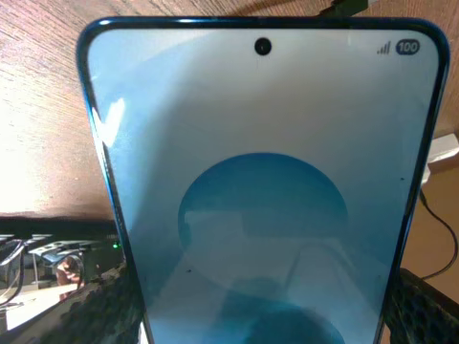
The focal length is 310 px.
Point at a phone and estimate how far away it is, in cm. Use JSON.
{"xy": [262, 115], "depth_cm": 6.8}
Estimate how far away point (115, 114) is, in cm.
6.8
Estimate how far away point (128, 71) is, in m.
0.064
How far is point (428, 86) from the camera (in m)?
0.064
